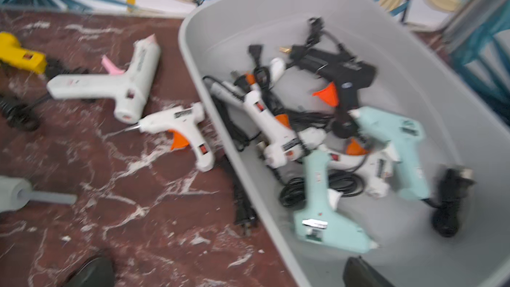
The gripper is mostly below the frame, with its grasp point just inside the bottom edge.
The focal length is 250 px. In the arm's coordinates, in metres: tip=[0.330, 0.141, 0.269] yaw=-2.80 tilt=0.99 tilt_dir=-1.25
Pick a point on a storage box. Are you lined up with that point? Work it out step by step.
Storage box: pixel (488, 144)
Going straight down, the gripper lands at: (223, 279)
Gap right in the image ≈ 0.353 m
Gap up in the image ≈ 0.148 m
Image right, in the arm's axes = (cos(yaw), sin(yaw)) = (cos(-2.80), sin(-2.80)) = (-0.942, -0.335)
Image up, in the arm's axes = (-sin(yaw), cos(yaw)) = (0.335, -0.942)
Move = gap right × image right + gap up × image up = 0.353 × (-0.942, -0.335) + 0.148 × (0.335, -0.942) = (-0.283, -0.258) m
New position = tip + move = (0.330, 0.141) + (-0.283, -0.258) = (0.047, -0.117) m
Distance to move = √((-0.283)² + (-0.258)²) = 0.383 m
Lined up (within 0.02 m)? 0.383 ≥ 0.02, so no
